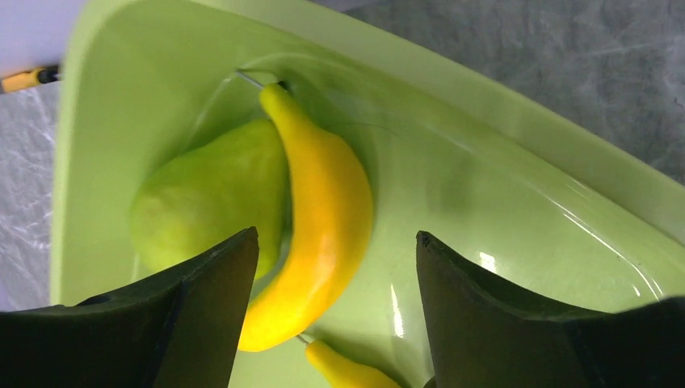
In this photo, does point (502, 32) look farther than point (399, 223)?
No

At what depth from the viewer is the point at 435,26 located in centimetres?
14.2

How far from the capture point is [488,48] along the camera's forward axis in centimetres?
13.6

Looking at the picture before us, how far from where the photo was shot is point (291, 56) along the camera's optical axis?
0.157 metres

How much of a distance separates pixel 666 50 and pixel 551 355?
121 mm

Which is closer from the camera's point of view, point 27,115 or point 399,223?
point 399,223

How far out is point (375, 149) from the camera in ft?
0.540

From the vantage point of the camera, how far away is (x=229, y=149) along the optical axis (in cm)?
15.9

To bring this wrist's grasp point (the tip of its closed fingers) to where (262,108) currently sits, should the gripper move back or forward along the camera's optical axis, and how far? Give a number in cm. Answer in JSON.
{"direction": "forward", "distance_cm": 2.7}

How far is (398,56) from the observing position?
0.260 feet

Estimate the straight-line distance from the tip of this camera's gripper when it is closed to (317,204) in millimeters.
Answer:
16

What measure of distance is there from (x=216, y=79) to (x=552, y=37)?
13.8 centimetres

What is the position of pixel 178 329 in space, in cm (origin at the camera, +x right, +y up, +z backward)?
(-3.9, -3.1, -8.0)

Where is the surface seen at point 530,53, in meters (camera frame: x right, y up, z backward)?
(0.068, 0.052, -0.130)

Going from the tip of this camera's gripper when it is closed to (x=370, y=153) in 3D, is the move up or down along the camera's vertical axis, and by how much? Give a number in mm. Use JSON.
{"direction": "up", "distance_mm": 37}

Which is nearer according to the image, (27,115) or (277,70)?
(277,70)

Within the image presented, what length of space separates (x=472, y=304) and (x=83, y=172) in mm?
159

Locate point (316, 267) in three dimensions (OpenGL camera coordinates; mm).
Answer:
(-15, -34, -157)

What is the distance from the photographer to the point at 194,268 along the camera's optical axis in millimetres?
97

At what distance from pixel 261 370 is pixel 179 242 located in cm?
14.7

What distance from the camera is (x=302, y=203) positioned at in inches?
6.09

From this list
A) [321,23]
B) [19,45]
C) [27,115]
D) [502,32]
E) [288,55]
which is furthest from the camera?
[27,115]

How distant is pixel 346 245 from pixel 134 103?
0.346 feet

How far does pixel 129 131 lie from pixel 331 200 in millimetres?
91

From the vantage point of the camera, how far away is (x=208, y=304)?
9.6cm

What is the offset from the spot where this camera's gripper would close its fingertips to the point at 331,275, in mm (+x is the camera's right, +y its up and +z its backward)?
(-2, -18, -8)

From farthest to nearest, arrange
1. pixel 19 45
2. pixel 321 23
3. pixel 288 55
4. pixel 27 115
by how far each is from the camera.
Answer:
1. pixel 27 115
2. pixel 19 45
3. pixel 288 55
4. pixel 321 23
